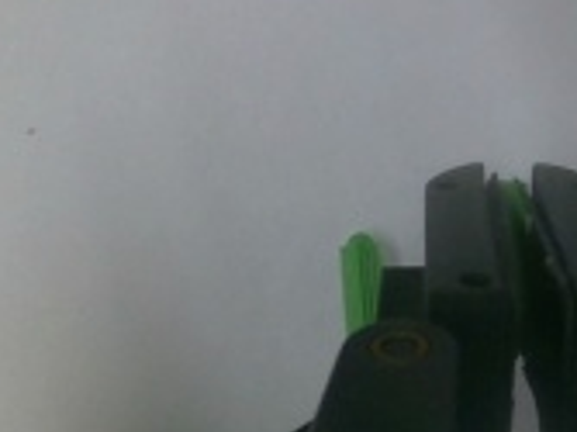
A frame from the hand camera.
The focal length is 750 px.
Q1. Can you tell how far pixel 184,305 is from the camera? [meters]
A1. About 0.140 meters.

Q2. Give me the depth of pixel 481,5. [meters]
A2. Pixel 481,5 sits about 0.134 meters away.

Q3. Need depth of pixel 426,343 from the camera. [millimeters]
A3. About 72 millimeters.

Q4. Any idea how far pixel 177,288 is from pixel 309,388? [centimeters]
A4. About 3.0 centimeters apart.

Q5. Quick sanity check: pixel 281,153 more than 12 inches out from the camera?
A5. no

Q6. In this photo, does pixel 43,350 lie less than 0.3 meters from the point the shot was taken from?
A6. yes

